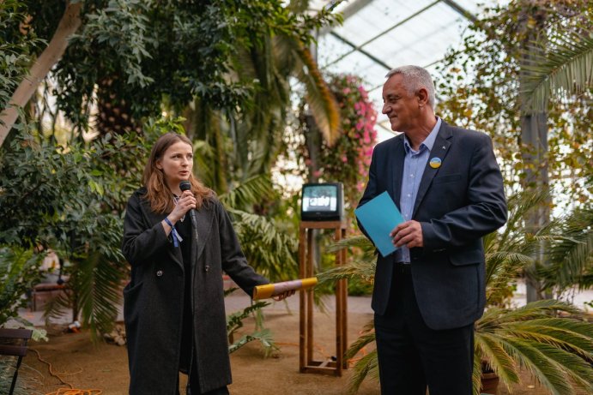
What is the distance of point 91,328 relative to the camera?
236 inches

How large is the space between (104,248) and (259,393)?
168 cm

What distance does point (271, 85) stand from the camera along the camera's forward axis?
10.7m

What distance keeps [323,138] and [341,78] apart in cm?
116

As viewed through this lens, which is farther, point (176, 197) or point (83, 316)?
point (83, 316)

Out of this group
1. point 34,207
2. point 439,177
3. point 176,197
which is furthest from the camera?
point 34,207

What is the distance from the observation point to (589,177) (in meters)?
5.84

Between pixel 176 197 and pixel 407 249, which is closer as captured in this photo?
pixel 407 249

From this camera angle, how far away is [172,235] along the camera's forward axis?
300 cm

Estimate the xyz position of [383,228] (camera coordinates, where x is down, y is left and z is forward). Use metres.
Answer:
(0.12, -0.33, 2.38)

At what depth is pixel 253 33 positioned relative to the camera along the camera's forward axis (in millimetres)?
6094

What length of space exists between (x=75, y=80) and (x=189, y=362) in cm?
341

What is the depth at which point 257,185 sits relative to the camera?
7461 millimetres

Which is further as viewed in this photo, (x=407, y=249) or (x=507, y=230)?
(x=507, y=230)

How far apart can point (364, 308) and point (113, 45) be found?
592cm

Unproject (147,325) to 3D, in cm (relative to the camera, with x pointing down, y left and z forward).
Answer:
(60, 71, 294)

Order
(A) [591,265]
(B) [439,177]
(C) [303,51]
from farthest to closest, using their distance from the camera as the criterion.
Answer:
(C) [303,51]
(A) [591,265]
(B) [439,177]

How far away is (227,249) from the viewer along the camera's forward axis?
330 cm

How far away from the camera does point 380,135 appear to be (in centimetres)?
1405

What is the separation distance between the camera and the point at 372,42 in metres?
12.6

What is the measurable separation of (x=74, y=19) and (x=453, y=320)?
4.50 m

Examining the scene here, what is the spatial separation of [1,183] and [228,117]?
241 cm

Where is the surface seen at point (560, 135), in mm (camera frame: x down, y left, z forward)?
(-631, -2699, 6344)
